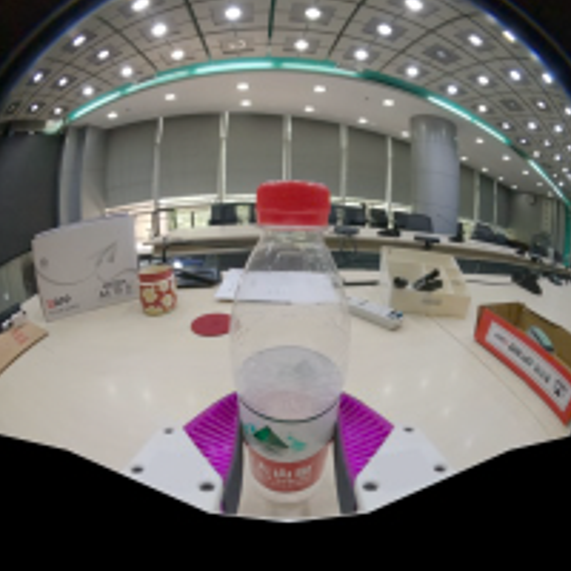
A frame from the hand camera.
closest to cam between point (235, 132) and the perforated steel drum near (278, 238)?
no perforated steel drum in view
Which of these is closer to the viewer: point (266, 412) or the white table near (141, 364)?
point (266, 412)
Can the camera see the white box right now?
yes
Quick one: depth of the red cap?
87 mm
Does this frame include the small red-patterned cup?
yes
